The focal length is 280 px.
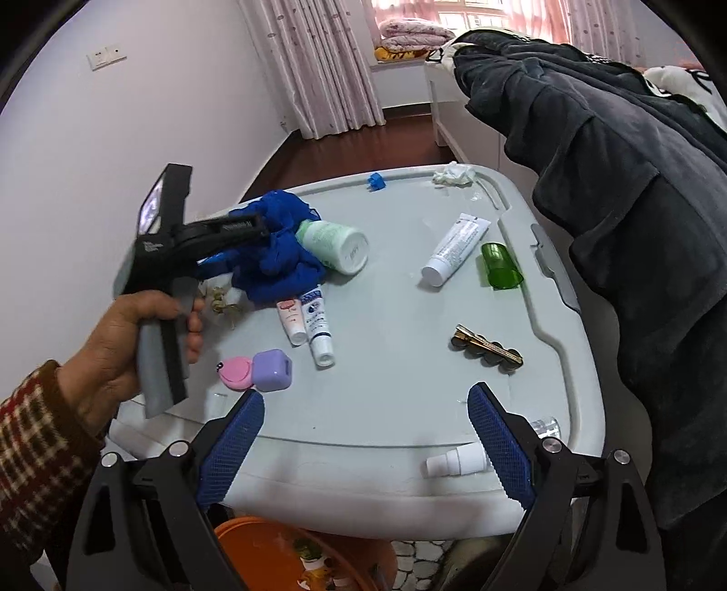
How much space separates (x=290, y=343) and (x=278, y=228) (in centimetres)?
11.7

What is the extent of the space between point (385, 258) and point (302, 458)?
20.8cm

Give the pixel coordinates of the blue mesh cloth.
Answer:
(282,254)

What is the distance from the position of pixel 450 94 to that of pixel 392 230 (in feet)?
2.446

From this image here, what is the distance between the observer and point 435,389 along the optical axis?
0.199 meters

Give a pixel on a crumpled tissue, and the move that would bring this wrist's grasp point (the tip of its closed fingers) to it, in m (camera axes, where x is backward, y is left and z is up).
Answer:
[453,174], offset (-0.198, -0.115, 0.226)

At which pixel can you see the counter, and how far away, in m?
(400,363), 0.218 m

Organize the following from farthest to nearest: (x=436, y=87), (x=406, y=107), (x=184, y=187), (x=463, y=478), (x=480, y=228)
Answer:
1. (x=406, y=107)
2. (x=436, y=87)
3. (x=480, y=228)
4. (x=184, y=187)
5. (x=463, y=478)

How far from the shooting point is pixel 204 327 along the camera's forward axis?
11.86 inches

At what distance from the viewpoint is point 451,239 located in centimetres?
26.1

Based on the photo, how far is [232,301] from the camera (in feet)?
1.033

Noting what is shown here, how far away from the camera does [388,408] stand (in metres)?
0.199

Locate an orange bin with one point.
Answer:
(245, 541)

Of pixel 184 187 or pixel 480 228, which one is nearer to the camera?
pixel 184 187

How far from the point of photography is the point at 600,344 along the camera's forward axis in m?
0.190

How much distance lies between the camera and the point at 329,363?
0.232 m

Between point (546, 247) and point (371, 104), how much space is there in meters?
1.780

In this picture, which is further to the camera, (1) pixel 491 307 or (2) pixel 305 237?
(2) pixel 305 237

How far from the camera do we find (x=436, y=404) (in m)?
0.192

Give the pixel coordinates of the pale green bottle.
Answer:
(334, 242)

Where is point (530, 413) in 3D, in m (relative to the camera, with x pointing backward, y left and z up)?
(-0.168, -0.118, -0.070)

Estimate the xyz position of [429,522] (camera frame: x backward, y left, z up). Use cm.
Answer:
(-14.1, -4.1, -13.3)
